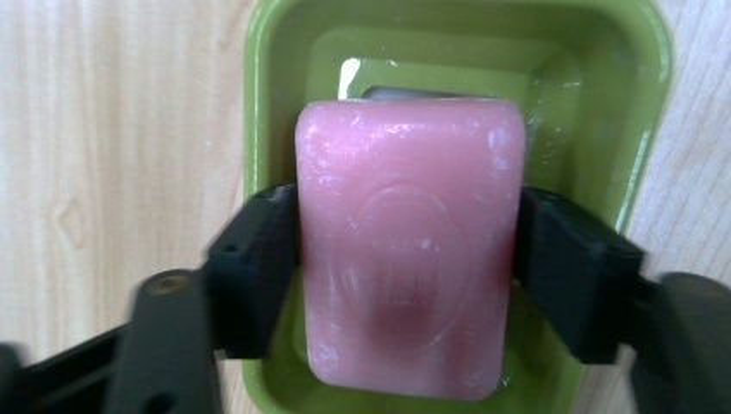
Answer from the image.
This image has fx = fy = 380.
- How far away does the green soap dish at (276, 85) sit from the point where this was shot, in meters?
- Approx. 0.09 meters.
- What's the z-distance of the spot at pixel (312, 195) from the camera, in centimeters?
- Approx. 8 centimeters.
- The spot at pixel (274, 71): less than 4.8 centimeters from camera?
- No.
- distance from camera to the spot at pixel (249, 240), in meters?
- Approx. 0.07 meters.
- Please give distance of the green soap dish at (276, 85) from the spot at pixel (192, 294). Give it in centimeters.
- Approx. 5 centimeters.
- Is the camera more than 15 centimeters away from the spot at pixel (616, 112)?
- No.
